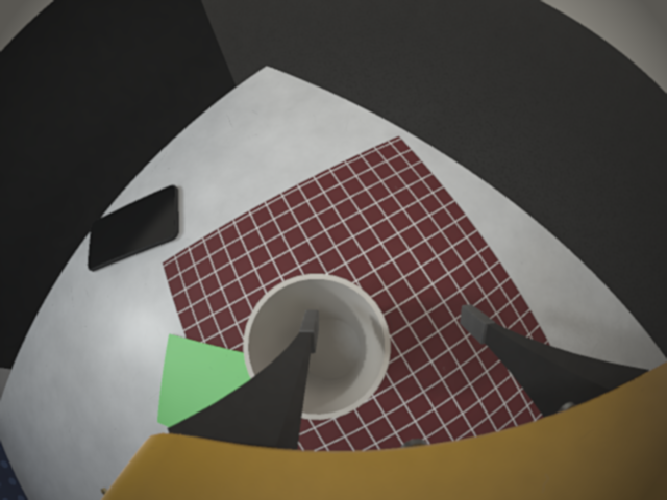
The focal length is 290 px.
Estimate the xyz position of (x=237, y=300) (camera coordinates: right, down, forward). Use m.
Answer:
(-0.091, 0.048, 0.261)

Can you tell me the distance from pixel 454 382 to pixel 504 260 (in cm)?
12.8

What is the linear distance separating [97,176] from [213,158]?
305 millimetres

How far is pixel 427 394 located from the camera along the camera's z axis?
8.61 inches

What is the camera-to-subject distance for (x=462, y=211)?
0.275m

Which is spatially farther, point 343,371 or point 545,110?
point 545,110

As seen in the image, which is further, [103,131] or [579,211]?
[579,211]

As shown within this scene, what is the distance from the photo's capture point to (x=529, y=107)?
1.265 meters

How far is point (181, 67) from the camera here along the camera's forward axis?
41.2 cm

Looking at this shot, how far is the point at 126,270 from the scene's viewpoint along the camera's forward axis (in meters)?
0.284

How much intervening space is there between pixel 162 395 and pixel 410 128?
1339 mm

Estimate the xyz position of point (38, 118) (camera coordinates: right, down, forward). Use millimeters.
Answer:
(-453, -202, 243)

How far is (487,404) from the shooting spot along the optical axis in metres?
0.209

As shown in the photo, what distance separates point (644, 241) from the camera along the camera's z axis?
36.65 inches

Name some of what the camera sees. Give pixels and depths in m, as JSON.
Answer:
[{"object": "cup", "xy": [332, 342], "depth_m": 0.238}, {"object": "tile", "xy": [196, 377], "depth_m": 0.234}, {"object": "phone", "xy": [134, 228], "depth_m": 0.293}]

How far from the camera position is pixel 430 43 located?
151.1cm

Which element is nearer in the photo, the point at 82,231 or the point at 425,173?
the point at 425,173

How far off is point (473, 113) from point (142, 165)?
57.22 inches
